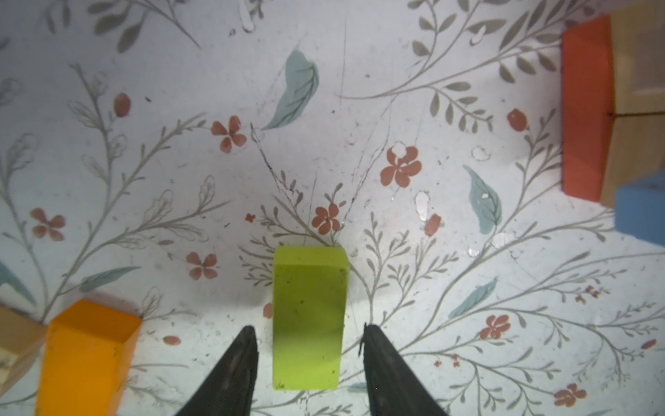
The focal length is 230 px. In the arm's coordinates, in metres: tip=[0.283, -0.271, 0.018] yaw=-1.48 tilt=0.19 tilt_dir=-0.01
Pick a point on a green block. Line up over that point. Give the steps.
Green block: at (309, 288)
Going straight down, the gripper lands at: (311, 337)
Gap right in the picture ≈ -0.001 m
Gap up in the picture ≈ 0.022 m
Picture right, in the arm's axes = (cos(yaw), sin(yaw)) = (cos(-1.48), sin(-1.48)) = (0.091, -0.996)
Picture up, in the arm's axes = (-sin(yaw), cos(yaw)) = (0.996, 0.091)
Move = gap right * picture right + gap up * picture up = -0.001 * (0.091, -0.996) + 0.022 * (0.996, 0.091) = (0.022, 0.003) m
New position = tip + move = (0.283, -0.271) + (0.022, 0.003) = (0.305, -0.268) m
Length of the move = sqrt(0.022^2 + 0.003^2) = 0.022 m
Lined up to begin with (within 0.02 m)? 0.022 >= 0.02, so no
